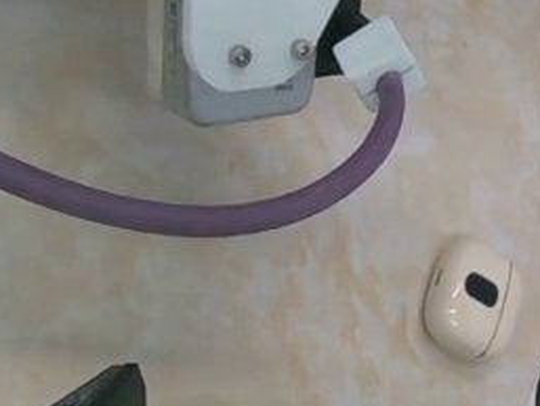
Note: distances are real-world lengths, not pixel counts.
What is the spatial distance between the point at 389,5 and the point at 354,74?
20.5cm

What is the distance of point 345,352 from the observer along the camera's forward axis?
387 mm

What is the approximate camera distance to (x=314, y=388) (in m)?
0.38

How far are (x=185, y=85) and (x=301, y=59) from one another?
32 mm

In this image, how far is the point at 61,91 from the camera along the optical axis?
0.36 m

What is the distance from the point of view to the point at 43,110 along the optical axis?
1.153 ft

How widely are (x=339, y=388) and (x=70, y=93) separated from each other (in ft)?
0.53

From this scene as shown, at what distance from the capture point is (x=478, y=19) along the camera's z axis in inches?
18.66

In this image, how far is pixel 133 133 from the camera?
1.200ft

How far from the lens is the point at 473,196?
443 mm

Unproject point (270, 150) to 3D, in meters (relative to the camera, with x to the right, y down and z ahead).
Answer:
(0.001, -0.022, 0.394)

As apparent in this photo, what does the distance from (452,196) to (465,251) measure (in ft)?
0.12

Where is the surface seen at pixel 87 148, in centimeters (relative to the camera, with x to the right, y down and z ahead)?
(-6.8, -2.0, 35.6)

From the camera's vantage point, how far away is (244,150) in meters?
0.39

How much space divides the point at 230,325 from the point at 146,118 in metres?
0.09

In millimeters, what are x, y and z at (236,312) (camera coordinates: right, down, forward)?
(-13, 44, 367)

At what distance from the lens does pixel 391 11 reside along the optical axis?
1.464 feet
